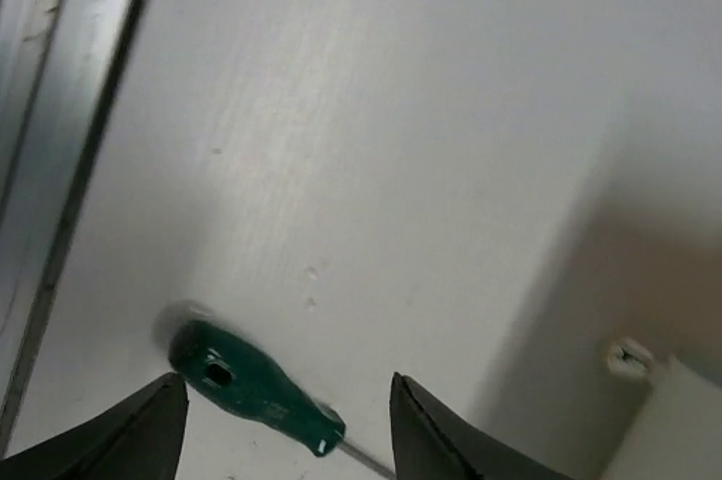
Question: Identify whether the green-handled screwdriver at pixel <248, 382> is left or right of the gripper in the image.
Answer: Left

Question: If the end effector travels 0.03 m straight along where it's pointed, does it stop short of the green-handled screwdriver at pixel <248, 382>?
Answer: Yep

